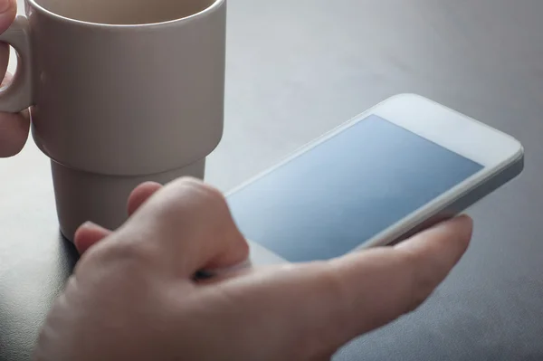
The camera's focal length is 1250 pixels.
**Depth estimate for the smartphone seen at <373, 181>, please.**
The smartphone seen at <373, 181> sits about 43.6 centimeters away.

